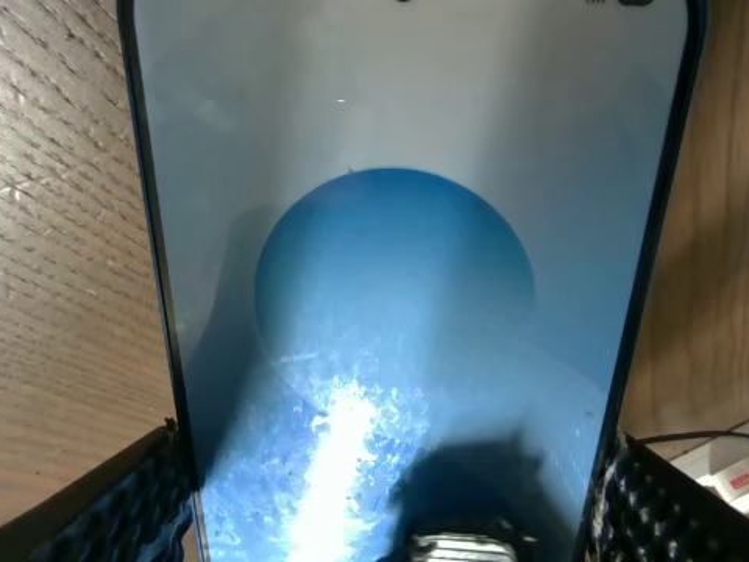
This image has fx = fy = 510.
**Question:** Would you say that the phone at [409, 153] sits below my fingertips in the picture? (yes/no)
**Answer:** No.

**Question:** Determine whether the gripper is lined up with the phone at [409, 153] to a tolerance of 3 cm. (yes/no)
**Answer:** No.

